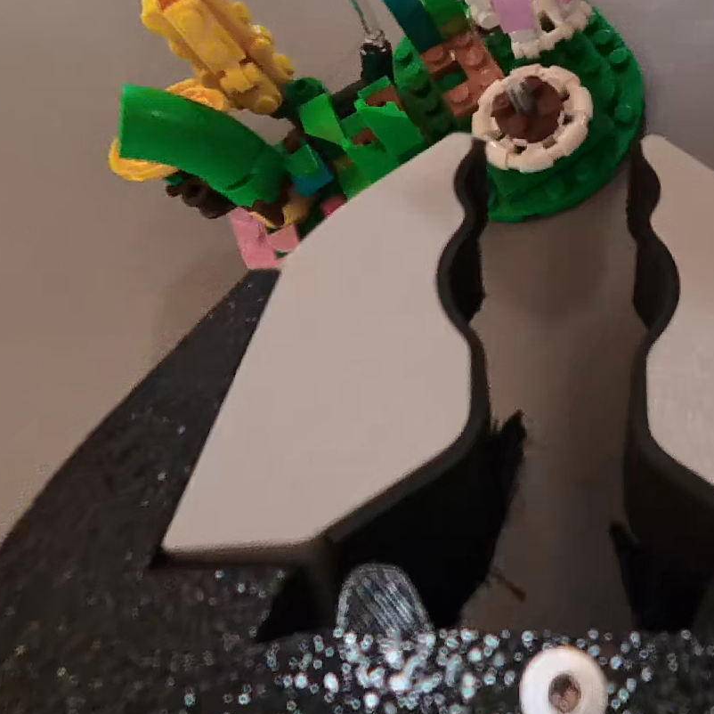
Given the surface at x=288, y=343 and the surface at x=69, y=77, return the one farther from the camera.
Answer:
surface at x=69, y=77
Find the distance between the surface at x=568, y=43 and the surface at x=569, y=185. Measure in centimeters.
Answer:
3.6
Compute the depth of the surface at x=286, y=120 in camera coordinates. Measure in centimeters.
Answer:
17.7
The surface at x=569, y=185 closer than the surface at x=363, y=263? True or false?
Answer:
False.
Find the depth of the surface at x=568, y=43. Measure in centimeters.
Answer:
15.9
